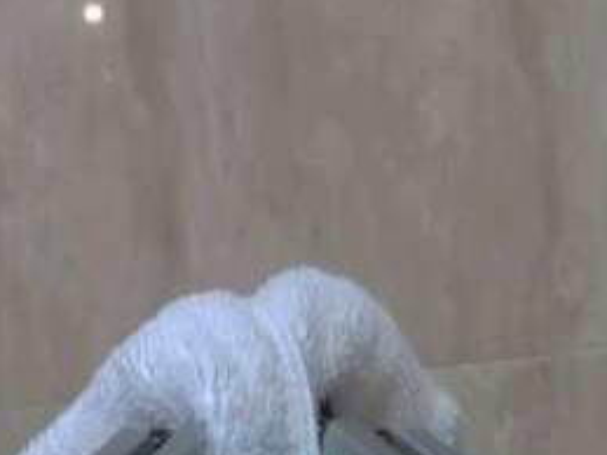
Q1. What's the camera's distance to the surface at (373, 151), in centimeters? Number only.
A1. 49.2

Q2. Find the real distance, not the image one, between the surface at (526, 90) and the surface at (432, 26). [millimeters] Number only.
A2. 70

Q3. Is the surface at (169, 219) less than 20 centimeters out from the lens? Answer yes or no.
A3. no

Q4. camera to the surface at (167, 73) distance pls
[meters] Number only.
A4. 0.464

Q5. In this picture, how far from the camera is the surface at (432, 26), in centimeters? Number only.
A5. 49.8

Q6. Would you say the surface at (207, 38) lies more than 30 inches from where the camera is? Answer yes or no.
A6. no

